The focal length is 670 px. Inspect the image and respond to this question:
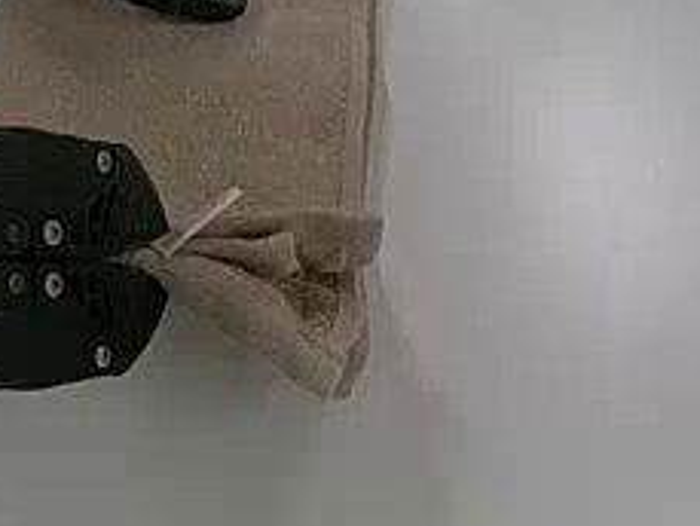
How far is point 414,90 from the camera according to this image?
1.117 ft

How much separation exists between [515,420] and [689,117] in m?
0.205

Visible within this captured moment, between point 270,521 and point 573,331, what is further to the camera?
point 573,331

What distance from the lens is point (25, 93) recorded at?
0.968ft

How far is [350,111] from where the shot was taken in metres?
0.310

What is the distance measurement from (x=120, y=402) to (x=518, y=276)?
0.165m

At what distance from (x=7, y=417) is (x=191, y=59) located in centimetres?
17.4

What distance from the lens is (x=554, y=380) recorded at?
25.7cm

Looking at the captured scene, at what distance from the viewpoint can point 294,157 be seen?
0.292m

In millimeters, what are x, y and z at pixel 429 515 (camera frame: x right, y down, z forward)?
(28, 87, 228)

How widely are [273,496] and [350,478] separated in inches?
1.05

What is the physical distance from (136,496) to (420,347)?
0.114 m

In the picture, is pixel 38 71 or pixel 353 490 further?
pixel 38 71

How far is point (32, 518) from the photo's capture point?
219mm

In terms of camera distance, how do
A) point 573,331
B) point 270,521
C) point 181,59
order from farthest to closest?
1. point 181,59
2. point 573,331
3. point 270,521

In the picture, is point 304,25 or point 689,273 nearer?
point 689,273

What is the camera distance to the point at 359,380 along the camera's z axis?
0.832 ft

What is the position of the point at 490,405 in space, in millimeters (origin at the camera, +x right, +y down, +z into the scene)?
(54, 54, 250)

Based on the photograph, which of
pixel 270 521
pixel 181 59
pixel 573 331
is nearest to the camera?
pixel 270 521

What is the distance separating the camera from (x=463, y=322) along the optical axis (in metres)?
0.269

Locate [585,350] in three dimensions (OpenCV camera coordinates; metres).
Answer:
(0.096, 0.036, 0.265)

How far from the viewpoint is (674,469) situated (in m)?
0.240

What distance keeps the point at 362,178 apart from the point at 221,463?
0.432ft
